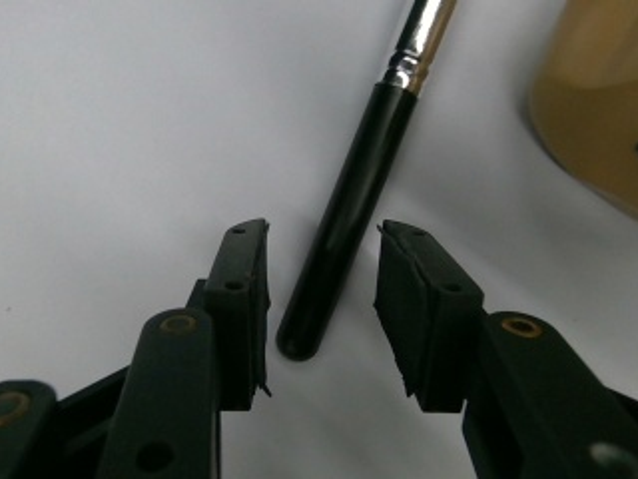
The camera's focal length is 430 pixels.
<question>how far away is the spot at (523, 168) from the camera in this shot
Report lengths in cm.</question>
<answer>Roughly 12.2 cm.</answer>
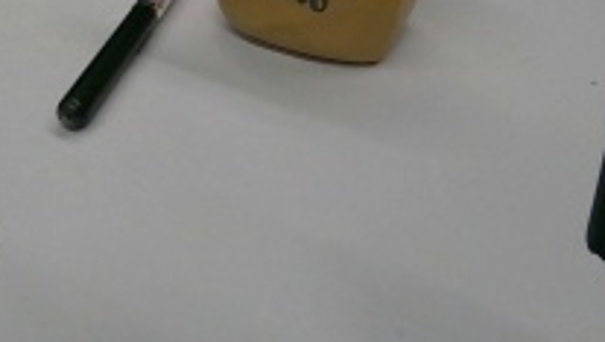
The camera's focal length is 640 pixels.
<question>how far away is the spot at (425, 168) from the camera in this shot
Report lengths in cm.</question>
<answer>Roughly 21.6 cm.</answer>
